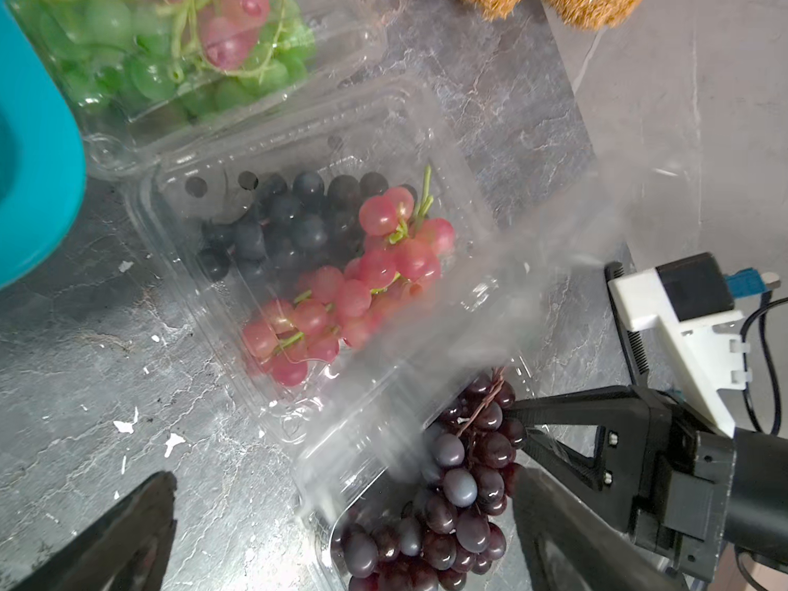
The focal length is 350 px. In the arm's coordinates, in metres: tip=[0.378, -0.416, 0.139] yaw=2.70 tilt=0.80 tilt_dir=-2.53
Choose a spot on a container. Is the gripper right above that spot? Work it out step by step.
Container: pixel (158, 81)
Where the gripper would land: (253, 434)
Gap right in the picture ≈ -0.060 m
Gap up in the picture ≈ 0.150 m
Picture right, in the arm's axes = (cos(yaw), sin(yaw)) = (cos(2.70), sin(2.70)) = (-0.904, 0.427)
Picture up, in the arm's axes = (-sin(yaw), cos(yaw)) = (-0.427, -0.904)
Move = gap right × picture right + gap up × picture up = -0.060 × (-0.904, 0.427) + 0.150 × (-0.427, -0.904) = (-0.010, -0.161) m
New position = tip + move = (0.378, -0.416) + (-0.010, -0.161) = (0.368, -0.577) m
Length of the move = √((-0.010)² + (-0.161)²) = 0.161 m
Lined up (within 0.02 m)? 0.161 ≥ 0.02, so no
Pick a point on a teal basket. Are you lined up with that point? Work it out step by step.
Teal basket: pixel (2, 209)
Where the gripper would land: (253, 434)
Gap right in the picture ≈ -0.083 m
Gap up in the picture ≈ 0.066 m
Picture right, in the arm's axes = (cos(yaw), sin(yaw)) = (cos(2.70), sin(2.70)) = (-0.904, 0.427)
Picture up, in the arm's axes = (-sin(yaw), cos(yaw)) = (-0.427, -0.904)
Move = gap right × picture right + gap up × picture up = -0.083 × (-0.904, 0.427) + 0.066 × (-0.427, -0.904) = (0.047, -0.095) m
New position = tip + move = (0.378, -0.416) + (0.047, -0.095) = (0.425, -0.511) m
Length of the move = √(0.047² + (-0.095)²) = 0.106 m
Lined up (within 0.02 m)? 0.106 ≥ 0.02, so no
